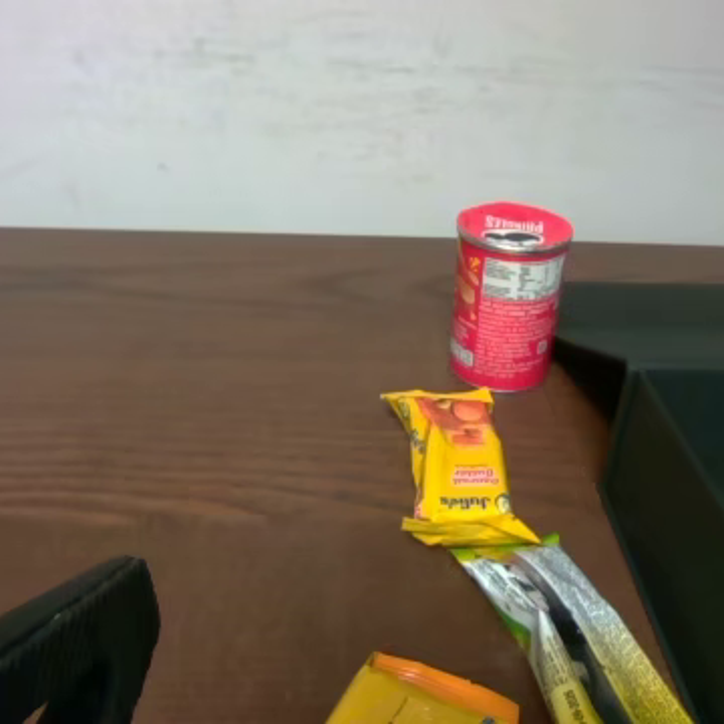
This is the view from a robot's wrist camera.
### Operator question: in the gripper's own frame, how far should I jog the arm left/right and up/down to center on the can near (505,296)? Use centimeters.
3.2 cm to the right and 6.3 cm down.

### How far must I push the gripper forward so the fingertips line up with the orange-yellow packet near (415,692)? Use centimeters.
Approx. 8.3 cm.

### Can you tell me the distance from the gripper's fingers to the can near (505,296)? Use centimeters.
Approx. 30.1 cm.

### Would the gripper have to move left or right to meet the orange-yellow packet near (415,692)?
Left.

